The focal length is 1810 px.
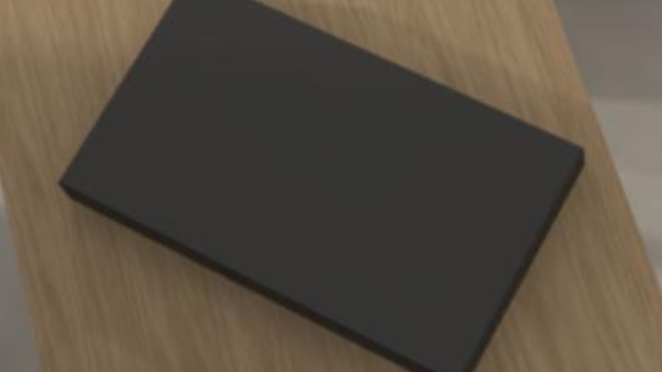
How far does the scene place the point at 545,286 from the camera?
858mm

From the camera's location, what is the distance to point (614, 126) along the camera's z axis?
1.194 meters

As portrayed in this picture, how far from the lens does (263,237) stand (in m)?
0.861

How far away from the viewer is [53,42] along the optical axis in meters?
0.942

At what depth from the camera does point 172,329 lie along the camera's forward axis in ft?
2.874

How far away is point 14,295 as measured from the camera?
3.975ft

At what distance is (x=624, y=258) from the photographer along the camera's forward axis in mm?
857
